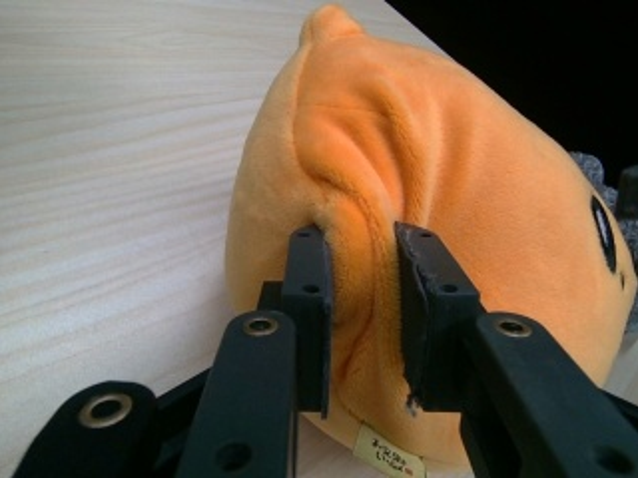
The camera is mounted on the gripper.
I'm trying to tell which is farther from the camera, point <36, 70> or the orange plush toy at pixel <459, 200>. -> point <36, 70>
